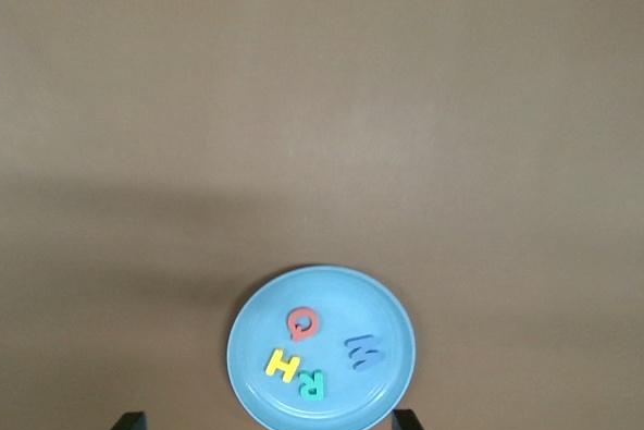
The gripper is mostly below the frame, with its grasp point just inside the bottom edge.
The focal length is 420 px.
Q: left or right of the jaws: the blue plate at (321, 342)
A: right
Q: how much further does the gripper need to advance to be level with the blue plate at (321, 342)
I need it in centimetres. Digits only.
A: 28.6
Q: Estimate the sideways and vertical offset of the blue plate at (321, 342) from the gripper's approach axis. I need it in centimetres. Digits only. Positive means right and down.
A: [3.8, 5.9]
